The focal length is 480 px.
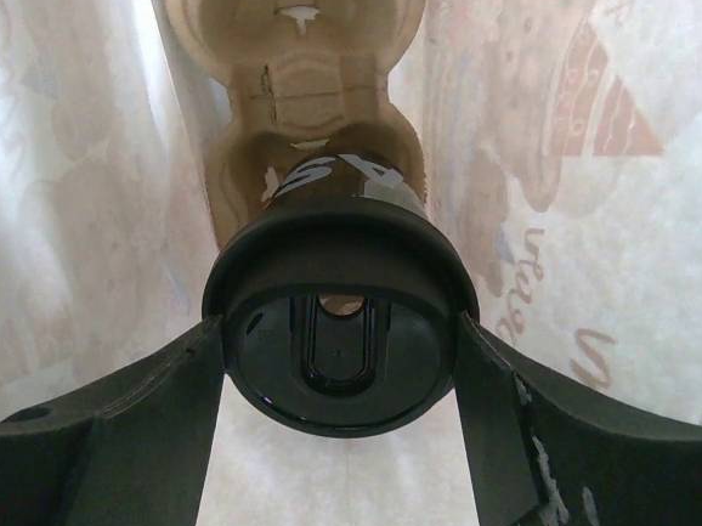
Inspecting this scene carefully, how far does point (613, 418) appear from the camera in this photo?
0.240 feet

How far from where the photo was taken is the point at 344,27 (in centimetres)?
19.9

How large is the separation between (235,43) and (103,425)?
177 mm

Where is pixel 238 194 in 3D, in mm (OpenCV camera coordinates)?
(-56, -34, 235)

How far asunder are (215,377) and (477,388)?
0.232ft

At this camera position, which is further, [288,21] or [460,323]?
[288,21]

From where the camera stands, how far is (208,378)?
12.5 cm

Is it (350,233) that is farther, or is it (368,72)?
(368,72)

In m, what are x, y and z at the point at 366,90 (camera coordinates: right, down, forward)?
(0.007, -0.077, 0.213)

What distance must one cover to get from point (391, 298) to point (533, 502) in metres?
0.059

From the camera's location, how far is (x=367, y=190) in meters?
0.161

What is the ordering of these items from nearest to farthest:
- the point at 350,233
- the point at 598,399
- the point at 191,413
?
the point at 598,399 → the point at 191,413 → the point at 350,233

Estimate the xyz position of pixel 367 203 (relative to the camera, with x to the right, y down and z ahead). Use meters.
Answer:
(0.005, -0.017, 0.138)

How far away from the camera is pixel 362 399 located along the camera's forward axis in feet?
0.503

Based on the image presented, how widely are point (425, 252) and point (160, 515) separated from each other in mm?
94

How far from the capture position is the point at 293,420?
15.8 centimetres

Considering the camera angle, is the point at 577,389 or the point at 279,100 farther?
the point at 279,100

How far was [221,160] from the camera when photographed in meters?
0.228

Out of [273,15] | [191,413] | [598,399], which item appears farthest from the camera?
[273,15]

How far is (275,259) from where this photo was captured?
135 millimetres

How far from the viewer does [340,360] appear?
152 millimetres

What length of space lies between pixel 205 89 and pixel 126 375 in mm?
158

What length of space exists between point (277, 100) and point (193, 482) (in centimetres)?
16.2
